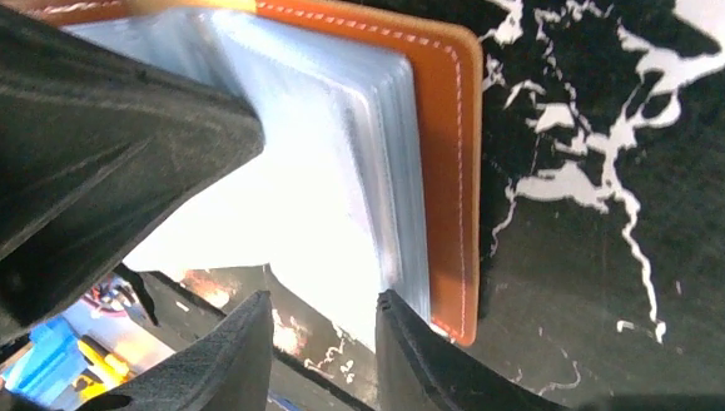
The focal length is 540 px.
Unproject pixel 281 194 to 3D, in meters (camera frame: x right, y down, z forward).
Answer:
(-0.025, -0.003, 0.164)

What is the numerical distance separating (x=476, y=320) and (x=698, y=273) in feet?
0.21

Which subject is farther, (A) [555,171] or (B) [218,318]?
(B) [218,318]

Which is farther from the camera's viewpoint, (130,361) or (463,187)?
(130,361)

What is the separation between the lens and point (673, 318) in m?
0.12

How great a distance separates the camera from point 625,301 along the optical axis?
13.0 centimetres

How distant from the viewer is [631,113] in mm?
99

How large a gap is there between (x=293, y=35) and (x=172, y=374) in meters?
0.08

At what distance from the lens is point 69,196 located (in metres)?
0.12

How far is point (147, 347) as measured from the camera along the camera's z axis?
53.4 cm

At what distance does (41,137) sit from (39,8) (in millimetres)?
62

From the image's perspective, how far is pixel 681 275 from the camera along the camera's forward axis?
0.380ft

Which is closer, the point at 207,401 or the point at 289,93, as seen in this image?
the point at 207,401

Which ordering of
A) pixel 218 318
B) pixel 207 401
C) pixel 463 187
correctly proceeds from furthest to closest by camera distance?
pixel 218 318, pixel 463 187, pixel 207 401

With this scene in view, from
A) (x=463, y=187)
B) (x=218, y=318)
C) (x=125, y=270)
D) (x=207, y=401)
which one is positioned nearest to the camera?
(x=207, y=401)

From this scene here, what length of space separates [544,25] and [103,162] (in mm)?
95

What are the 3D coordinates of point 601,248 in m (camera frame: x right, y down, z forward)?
(0.053, 0.010, 0.123)

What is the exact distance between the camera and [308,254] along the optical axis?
176 millimetres

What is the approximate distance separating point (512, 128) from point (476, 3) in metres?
0.03

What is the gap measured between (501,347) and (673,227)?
7.6 centimetres

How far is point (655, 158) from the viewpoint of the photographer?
0.335 feet

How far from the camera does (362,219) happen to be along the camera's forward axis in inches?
5.48

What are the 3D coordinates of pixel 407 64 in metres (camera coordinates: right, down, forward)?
(0.009, -0.028, 0.109)
